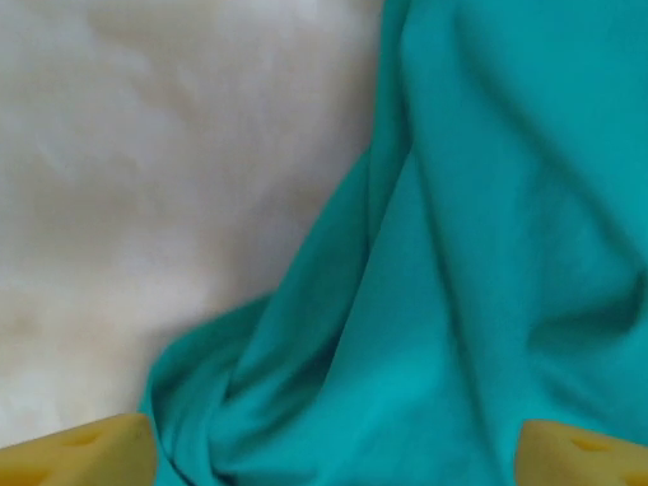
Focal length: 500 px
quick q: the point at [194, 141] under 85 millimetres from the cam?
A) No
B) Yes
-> A
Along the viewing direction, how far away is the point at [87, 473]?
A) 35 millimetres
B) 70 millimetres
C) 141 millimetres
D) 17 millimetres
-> B
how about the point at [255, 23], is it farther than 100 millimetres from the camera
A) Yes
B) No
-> A
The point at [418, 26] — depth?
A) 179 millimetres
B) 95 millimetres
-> A
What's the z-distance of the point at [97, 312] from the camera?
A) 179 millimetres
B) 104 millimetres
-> A
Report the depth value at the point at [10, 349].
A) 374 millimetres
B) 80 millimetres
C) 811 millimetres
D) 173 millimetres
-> D
